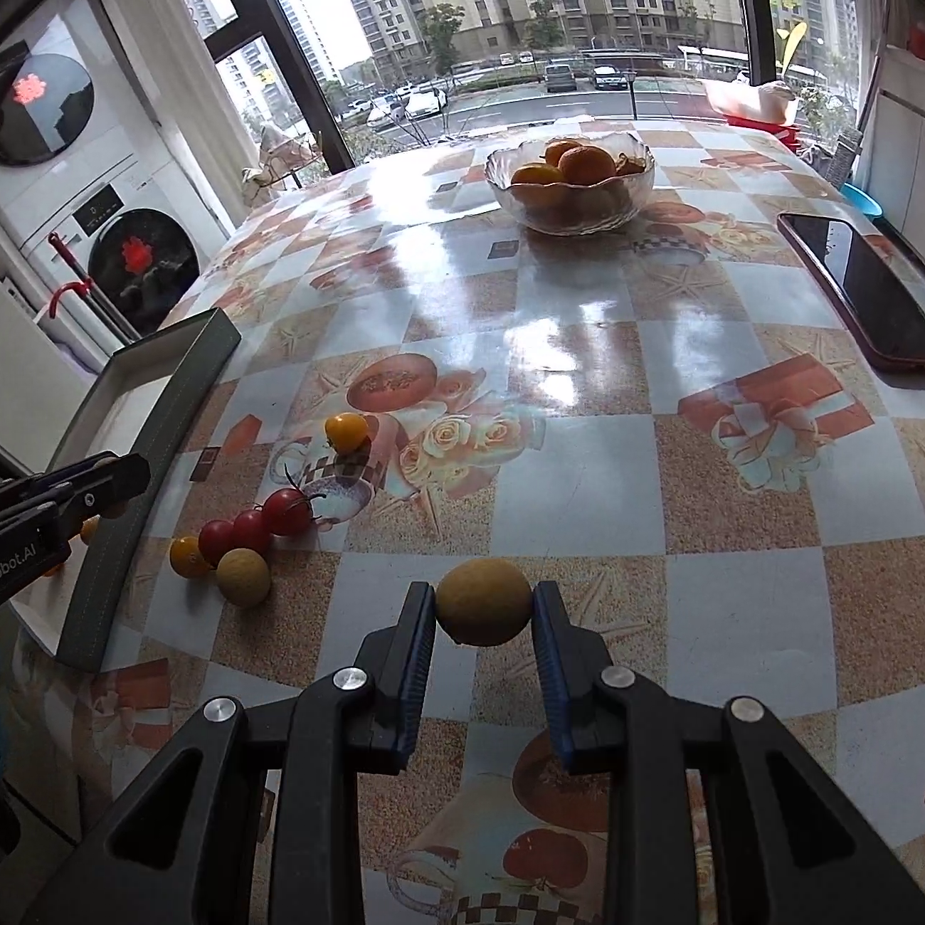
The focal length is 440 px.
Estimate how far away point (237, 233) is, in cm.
51.5
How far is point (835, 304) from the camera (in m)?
0.180
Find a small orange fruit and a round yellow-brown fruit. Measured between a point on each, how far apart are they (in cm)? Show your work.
Small orange fruit: pixel (584, 165), depth ≈ 22.2 cm
Round yellow-brown fruit: pixel (485, 595), depth ≈ 11.2 cm
Gap in the image plane ≈ 24.6 cm
Depth gap = 22.2 - 11.2 = 11.0 cm
Total distance = √(gap in the image plane² + depth gap²) = √(24.6² + 11.0²) = 26.9 cm
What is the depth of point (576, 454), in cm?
17.7
